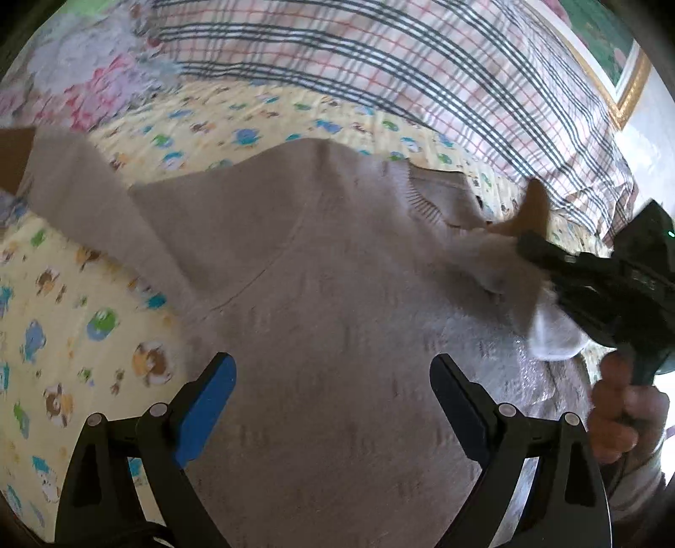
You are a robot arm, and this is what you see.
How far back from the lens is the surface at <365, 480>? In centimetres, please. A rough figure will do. 13 centimetres
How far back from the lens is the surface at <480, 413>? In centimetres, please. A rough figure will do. 6 centimetres
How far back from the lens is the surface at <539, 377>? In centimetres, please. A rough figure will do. 21 centimetres
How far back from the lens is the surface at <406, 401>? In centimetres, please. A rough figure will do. 16 centimetres
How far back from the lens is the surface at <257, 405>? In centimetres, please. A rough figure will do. 14 centimetres
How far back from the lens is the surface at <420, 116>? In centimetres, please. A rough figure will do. 37 centimetres
